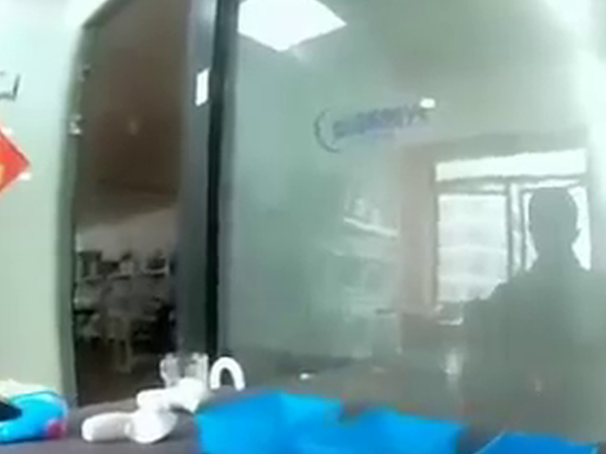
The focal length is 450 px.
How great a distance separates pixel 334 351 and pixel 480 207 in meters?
0.377

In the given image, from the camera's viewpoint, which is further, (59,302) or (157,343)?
(59,302)

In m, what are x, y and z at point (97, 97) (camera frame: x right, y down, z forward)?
(-0.807, -0.566, 1.684)

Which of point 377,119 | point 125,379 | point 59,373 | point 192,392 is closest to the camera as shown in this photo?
point 192,392

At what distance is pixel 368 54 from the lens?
849 millimetres

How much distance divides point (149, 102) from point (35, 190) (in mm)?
621

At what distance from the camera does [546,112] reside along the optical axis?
631 millimetres

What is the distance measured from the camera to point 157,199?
1.364 metres

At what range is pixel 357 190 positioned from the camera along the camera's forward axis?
0.835 m

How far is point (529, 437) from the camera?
0.412m

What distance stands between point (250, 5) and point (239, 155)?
42.0 cm

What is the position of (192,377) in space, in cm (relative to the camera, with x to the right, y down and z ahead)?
(-20.3, 27.1, 78.4)

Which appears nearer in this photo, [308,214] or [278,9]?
[308,214]

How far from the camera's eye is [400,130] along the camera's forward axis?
791 millimetres

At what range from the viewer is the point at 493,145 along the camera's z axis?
0.683m

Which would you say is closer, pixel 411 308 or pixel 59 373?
pixel 411 308

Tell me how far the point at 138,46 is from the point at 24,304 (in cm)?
106.8

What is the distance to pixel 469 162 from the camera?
70.6 cm

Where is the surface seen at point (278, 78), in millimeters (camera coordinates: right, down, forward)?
(-51, -338, 993)

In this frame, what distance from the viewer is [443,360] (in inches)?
27.26

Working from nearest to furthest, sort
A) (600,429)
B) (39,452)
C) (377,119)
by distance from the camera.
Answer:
(39,452) → (600,429) → (377,119)

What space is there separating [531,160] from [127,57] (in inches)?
57.35

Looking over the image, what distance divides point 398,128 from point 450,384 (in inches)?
17.56
